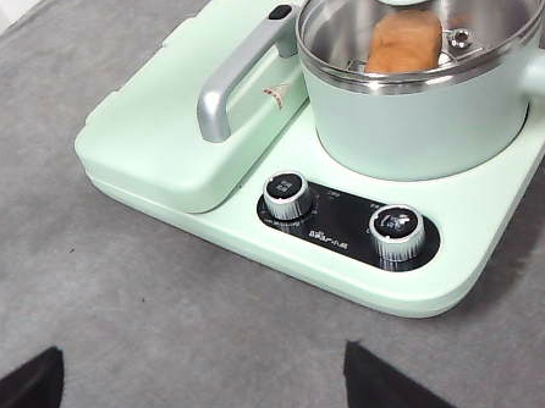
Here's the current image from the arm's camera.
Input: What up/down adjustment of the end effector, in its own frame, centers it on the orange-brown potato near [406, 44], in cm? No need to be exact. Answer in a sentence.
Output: In the gripper frame, the vertical correction needed to align with the orange-brown potato near [406, 44] is 6 centimeters up.
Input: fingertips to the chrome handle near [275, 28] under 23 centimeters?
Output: nope
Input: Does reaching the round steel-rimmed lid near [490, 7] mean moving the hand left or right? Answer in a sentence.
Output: To reach the round steel-rimmed lid near [490, 7], the hand has to go right.
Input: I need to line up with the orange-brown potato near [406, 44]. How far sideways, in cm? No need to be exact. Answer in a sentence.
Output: The lateral shift required before the jaws line up with the orange-brown potato near [406, 44] is 13 centimeters to the right.
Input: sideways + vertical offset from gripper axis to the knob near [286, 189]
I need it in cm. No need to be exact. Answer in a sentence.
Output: To line the gripper up with the knob near [286, 189] in its own frame, it should move 6 centimeters to the right and 4 centimeters down.
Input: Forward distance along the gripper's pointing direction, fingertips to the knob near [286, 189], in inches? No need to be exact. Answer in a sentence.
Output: Along the gripper's pointing direction, the knob near [286, 189] lies ahead of the fingertips by 11 inches.
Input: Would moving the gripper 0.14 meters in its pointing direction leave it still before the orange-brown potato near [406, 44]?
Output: yep
